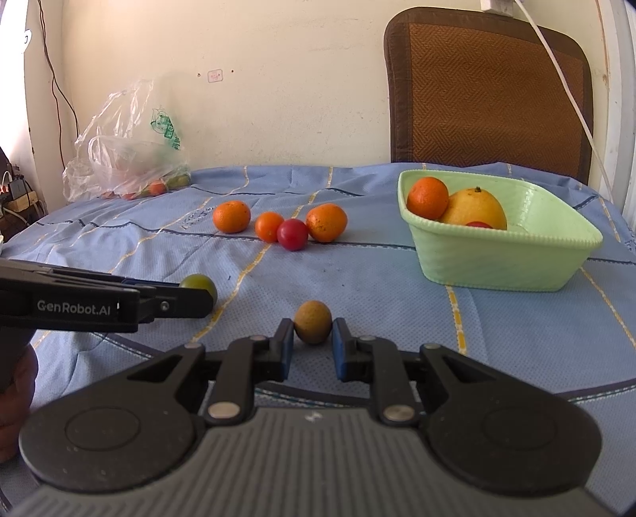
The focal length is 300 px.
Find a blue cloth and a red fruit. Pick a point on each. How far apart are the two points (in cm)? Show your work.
Blue cloth: at (387, 282), depth ≈ 21.2 cm
Red fruit: at (292, 234), depth ≈ 25.6 cm
Difference in the image plane ≈ 8.1 cm
Depth difference = 25.6 - 21.2 = 4.4 cm
Straight-line distance = √(difference in the image plane² + depth difference²) = √(8.1² + 4.4²) = 9.2 cm
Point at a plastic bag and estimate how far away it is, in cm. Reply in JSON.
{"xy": [129, 153], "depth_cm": 45.6}
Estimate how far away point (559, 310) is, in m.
0.16
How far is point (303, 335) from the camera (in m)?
0.14
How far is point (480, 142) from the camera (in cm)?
38.6
